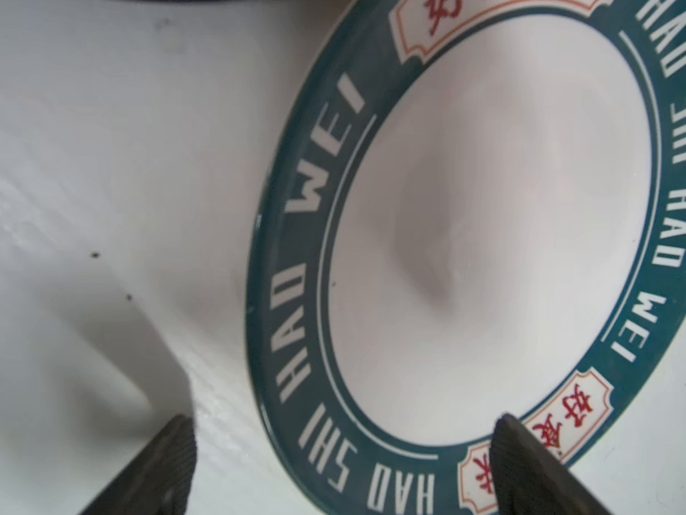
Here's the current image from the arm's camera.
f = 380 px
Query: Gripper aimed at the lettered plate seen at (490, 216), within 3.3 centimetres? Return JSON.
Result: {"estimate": false}
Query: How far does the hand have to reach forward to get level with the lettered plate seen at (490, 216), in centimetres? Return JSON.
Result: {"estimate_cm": 4.5}
